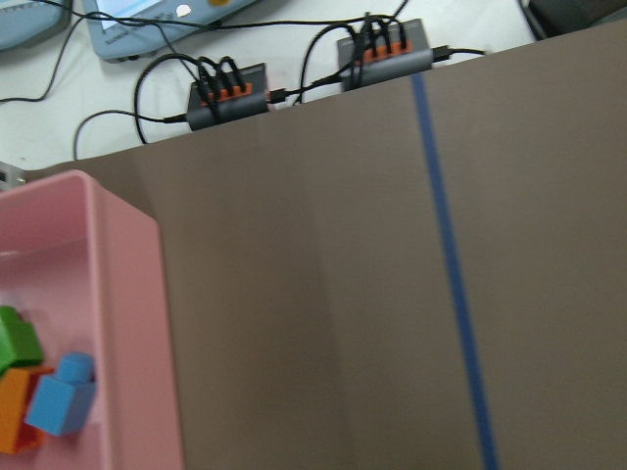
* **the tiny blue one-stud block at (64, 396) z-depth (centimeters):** 35.2
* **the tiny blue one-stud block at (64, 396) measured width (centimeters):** 4.4
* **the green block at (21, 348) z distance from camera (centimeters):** 37.5
